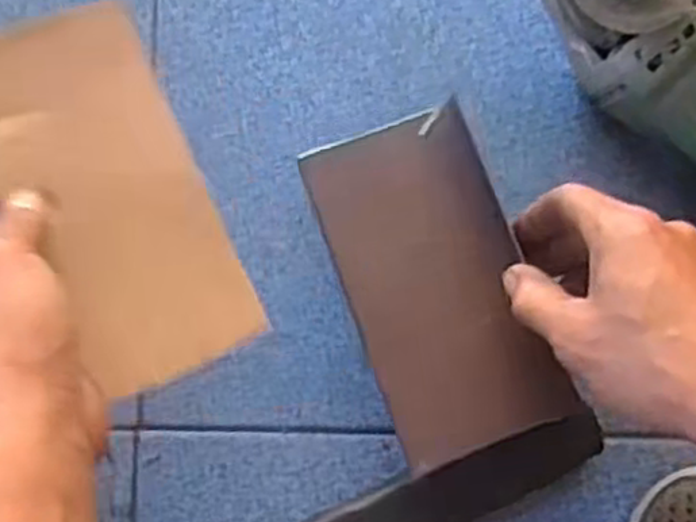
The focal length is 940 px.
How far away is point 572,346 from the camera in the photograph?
38.8 centimetres

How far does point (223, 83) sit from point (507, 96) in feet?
0.514

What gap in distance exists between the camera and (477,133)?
514mm

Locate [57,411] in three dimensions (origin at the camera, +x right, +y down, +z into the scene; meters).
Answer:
(-0.096, 0.050, 0.307)

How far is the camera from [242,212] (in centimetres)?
50.1

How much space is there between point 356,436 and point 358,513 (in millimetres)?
44

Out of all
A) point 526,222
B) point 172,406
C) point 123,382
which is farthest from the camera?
point 172,406

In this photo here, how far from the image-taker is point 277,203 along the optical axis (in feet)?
1.644

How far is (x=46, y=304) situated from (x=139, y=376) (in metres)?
0.076

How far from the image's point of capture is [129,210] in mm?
392

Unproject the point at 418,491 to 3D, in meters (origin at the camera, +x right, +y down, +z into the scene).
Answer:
(0.034, 0.112, 0.466)

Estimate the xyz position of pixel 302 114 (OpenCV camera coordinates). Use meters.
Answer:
(-0.025, -0.080, 0.505)

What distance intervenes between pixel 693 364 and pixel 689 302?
2.5cm

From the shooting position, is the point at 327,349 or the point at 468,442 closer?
the point at 468,442

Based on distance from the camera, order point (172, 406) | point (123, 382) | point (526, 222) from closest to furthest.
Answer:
point (123, 382) → point (526, 222) → point (172, 406)

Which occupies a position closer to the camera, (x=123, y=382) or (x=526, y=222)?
(x=123, y=382)

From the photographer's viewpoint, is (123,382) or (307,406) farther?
(307,406)

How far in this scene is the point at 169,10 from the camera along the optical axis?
0.501m

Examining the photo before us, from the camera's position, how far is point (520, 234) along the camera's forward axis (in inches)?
17.76

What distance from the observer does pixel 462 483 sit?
0.463 metres

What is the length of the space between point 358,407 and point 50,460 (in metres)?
0.228

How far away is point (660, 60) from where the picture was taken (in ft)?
1.490

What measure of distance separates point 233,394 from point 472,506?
134 millimetres
